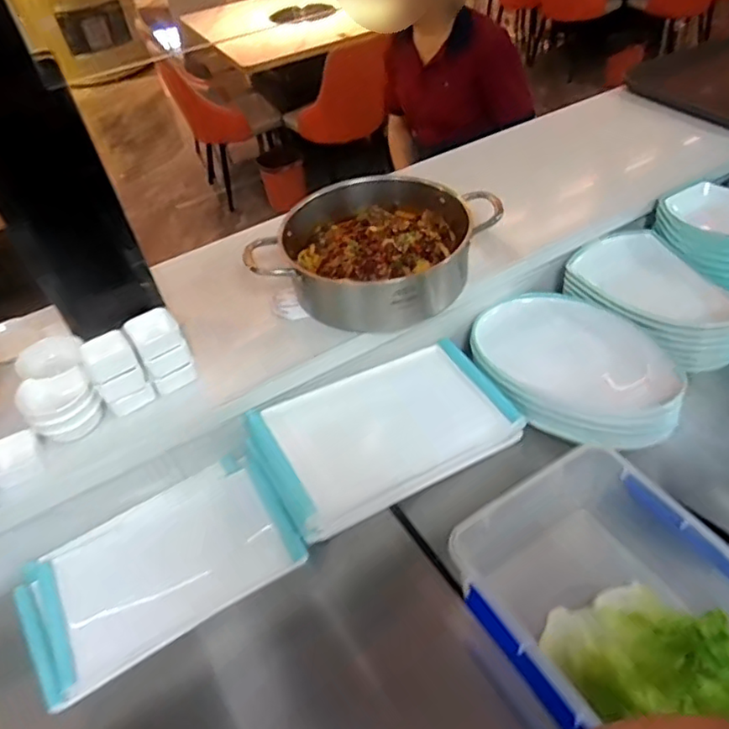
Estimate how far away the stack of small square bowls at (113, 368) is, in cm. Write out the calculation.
Edge pixels: (97, 336), (136, 410)
Real span: about 10.9 cm
Span in the image = sqrt((136 - 97)^2 + (410 - 336)^2) = 84 px
Focal length: about 610 px
Depth = focal length * real span / span in the image = 610 * 10.9 / 84 = 79.2 cm
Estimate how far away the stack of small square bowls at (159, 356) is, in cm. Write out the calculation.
Edge pixels: (143, 313), (183, 386)
Real span: about 11.1 cm
Span in the image = sqrt((183 - 143)^2 + (386 - 313)^2) = 83 px
Depth = focal length * real span / span in the image = 610 * 11.1 / 83 = 81.6 cm
